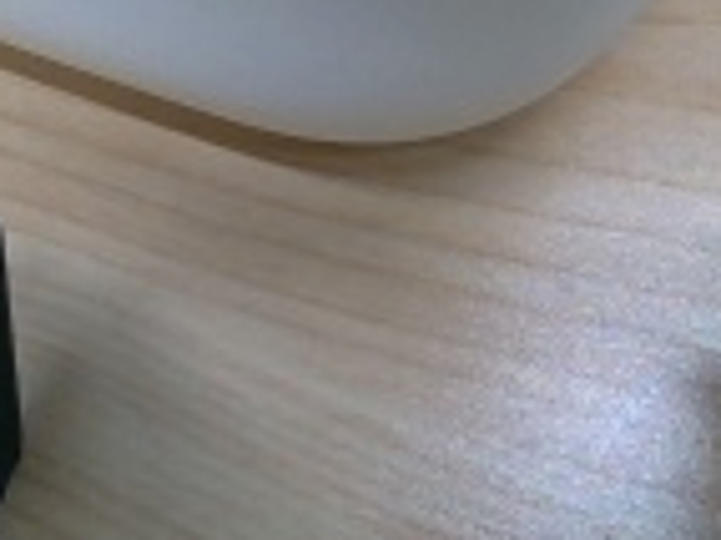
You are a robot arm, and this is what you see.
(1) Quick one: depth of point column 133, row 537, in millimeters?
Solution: 99 mm or so.
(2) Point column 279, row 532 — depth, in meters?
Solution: Around 0.100 m.
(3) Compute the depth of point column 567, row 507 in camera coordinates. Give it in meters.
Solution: It's 0.102 m away.
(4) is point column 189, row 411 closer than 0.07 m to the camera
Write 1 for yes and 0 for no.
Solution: 0
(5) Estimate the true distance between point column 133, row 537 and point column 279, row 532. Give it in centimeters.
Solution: Just about 1.3 cm.
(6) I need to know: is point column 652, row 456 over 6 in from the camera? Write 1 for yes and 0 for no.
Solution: 0
